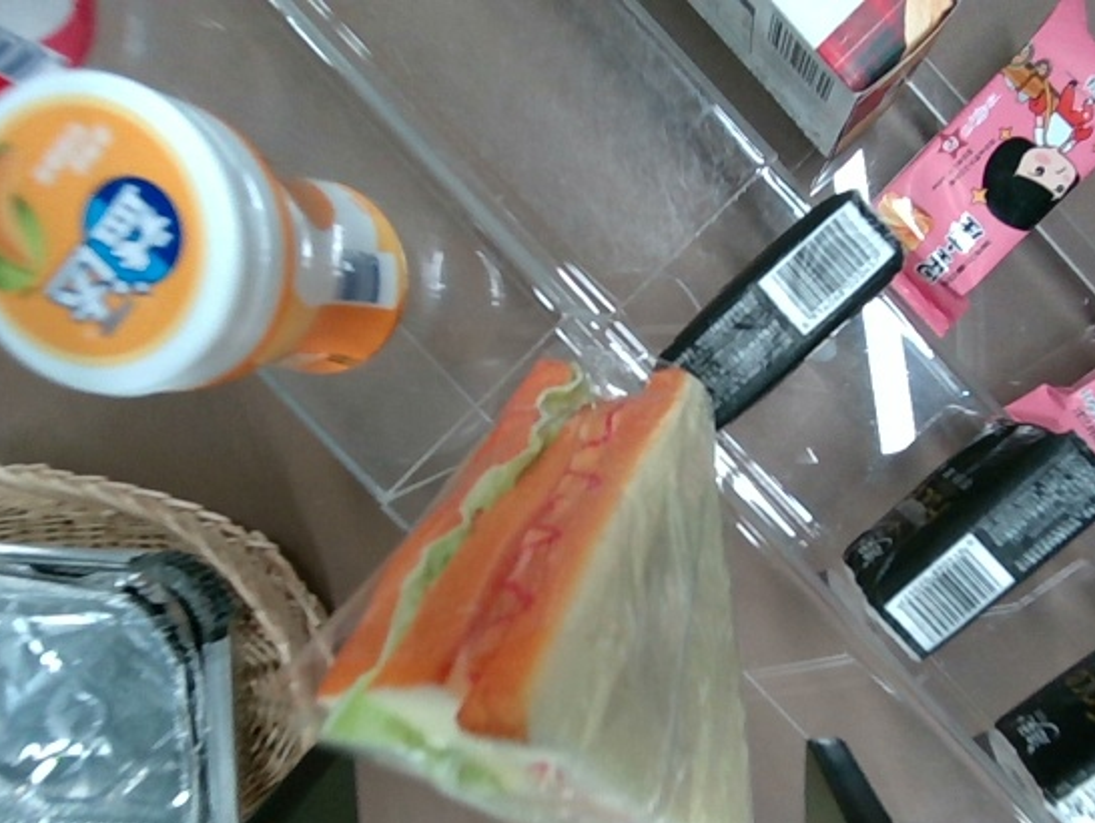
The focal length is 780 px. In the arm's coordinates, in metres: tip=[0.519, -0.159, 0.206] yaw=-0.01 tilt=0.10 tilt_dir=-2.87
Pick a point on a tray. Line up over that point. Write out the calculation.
Tray: at (568, 179)
Spot straight below the gripper: (587, 748)
Gap right in the picture: about -0.038 m
Gap up in the picture: about 0.158 m
Picture right, in the arm's axes = (cos(yaw), sin(yaw)) = (cos(-0.01), sin(-0.01)) = (1.000, -0.010)
Picture up, in the arm's axes = (-sin(yaw), cos(yaw)) = (0.010, 1.000)
Move = gap right * picture right + gap up * picture up = -0.038 * (1.000, -0.010) + 0.158 * (0.010, 1.000) = (-0.036, 0.158) m
Target = tip + move = (0.519, -0.159) + (-0.036, 0.158) = (0.483, -0.001) m
Distance to move = sqrt((-0.036)^2 + 0.158^2) = 0.162 m
Lined up to begin with (within 0.02 m)? 0.162 >= 0.02, so no
